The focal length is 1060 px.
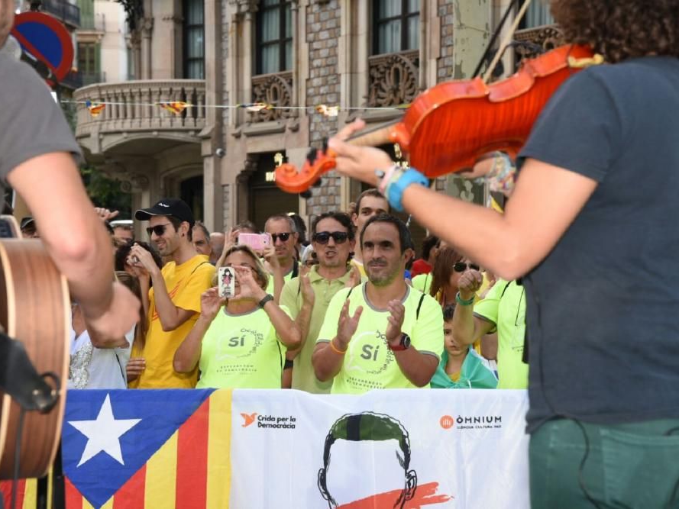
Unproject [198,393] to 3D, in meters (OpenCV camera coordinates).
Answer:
(-0.76, 0.75, 5.72)

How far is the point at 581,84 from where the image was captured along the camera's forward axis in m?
2.28

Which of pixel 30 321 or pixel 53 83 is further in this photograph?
pixel 53 83

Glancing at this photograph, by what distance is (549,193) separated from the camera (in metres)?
2.24

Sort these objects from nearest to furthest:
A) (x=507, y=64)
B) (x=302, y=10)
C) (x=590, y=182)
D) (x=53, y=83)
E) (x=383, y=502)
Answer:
1. (x=590, y=182)
2. (x=383, y=502)
3. (x=53, y=83)
4. (x=507, y=64)
5. (x=302, y=10)

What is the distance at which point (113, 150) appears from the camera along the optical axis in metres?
26.0

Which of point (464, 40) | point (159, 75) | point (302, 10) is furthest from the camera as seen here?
point (159, 75)

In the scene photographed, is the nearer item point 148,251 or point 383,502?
point 383,502

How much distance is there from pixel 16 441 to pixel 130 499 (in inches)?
133

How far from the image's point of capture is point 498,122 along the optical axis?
2.50 m

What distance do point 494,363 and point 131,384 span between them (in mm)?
2462

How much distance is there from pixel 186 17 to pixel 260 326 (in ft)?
69.6

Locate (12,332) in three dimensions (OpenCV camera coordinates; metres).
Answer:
(-0.73, 0.17, 2.39)

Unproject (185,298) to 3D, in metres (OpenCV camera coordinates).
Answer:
(-0.98, 0.28, 6.79)

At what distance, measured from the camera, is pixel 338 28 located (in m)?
21.1

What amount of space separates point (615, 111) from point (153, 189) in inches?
1023

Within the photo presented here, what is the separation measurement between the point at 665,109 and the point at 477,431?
347 centimetres

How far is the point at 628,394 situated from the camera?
229cm

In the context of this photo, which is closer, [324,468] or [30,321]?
[30,321]

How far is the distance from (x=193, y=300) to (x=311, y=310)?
752 mm

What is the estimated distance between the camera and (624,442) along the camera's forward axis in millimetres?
2289

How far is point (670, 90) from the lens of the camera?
7.65ft

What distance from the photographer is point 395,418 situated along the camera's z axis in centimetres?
546
